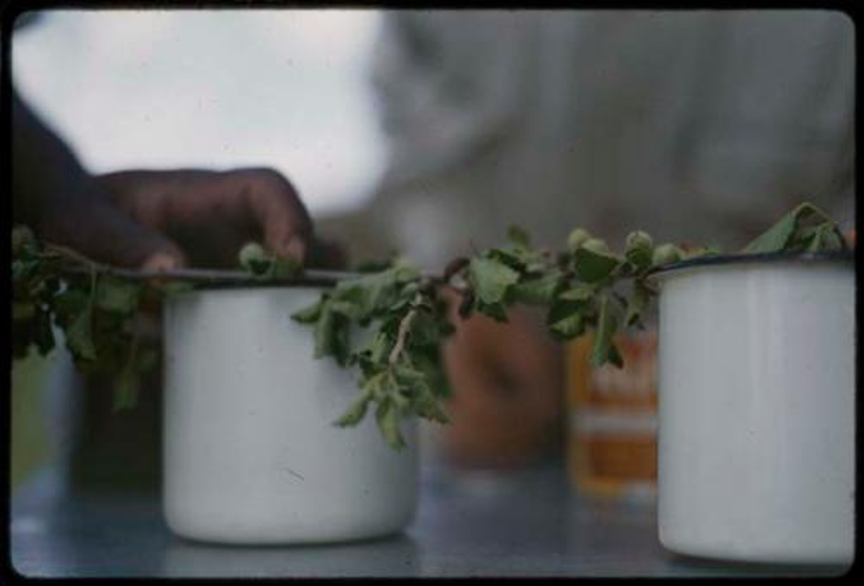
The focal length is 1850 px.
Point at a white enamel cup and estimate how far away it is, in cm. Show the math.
Position in the image: (759, 410)
Opposite edges: (756, 258), (759, 559)
Apparent size = sqrt((759 - 756)^2 + (559 - 258)^2) = 301 px
Actual size ≈ 8.8 cm
Depth = focal length * actual size / apparent size = 1850 * 8.8 / 301 = 54.1 cm
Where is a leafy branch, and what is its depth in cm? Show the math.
Position in the image: (372, 306)
Opposite edges: (12, 327), (842, 244)
Apparent size = sqrt((842 - 12)^2 + (327 - 244)^2) = 834 px
Actual size ≈ 27.3 cm
Depth = focal length * actual size / apparent size = 1850 * 27.3 / 834 = 60.6 cm
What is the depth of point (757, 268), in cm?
53.9
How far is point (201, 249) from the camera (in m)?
0.650
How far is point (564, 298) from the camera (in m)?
0.592
